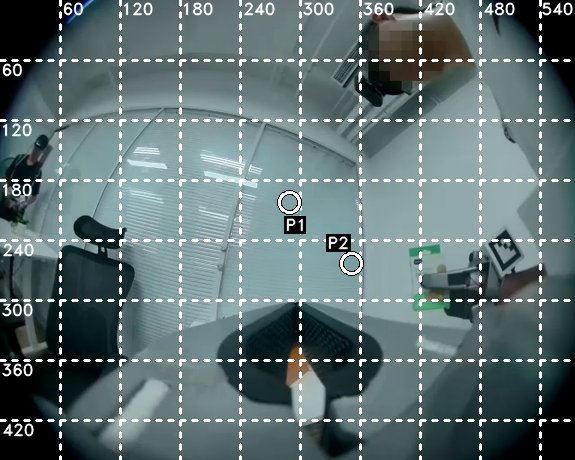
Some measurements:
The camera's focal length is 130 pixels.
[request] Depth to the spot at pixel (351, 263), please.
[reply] The distance from the camera to the spot at pixel (351, 263) comes out to 0.976 m.
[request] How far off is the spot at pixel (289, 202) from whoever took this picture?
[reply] From the viewpoint of this photo, the spot at pixel (289, 202) is 0.919 m away.
